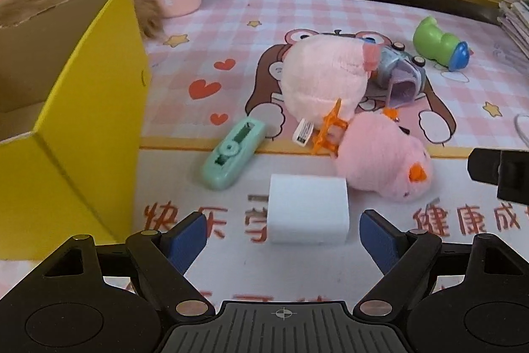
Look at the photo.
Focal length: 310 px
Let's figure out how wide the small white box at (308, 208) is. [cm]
5.0 centimetres.

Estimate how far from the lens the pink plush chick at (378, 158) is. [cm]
19.8 centimetres.

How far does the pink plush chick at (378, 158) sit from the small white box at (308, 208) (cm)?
5.5 centimetres.

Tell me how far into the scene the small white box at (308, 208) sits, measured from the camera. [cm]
19.0 centimetres.

